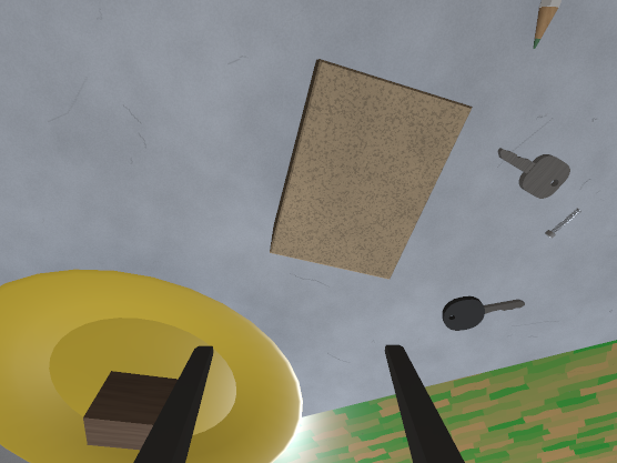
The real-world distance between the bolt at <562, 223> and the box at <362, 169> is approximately 0.132 meters.
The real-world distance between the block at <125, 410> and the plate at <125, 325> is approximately 0.054 meters.
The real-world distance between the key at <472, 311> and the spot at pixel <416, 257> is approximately 0.058 meters.
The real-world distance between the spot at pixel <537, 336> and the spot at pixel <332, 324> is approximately 0.146 meters.
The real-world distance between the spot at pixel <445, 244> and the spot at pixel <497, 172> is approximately 0.048 meters.
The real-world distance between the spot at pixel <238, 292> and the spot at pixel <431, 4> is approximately 0.180 meters.
